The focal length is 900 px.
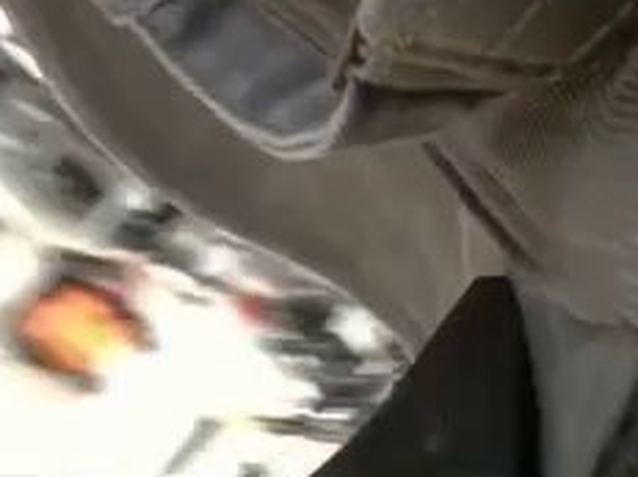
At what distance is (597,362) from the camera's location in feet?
0.248

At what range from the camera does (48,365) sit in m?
4.599

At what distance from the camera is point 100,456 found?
421.6cm

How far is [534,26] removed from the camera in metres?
0.084

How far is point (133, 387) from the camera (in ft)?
15.721

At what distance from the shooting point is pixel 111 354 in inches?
183.20

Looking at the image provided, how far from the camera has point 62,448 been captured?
400.2cm

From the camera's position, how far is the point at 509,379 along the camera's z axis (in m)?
0.075
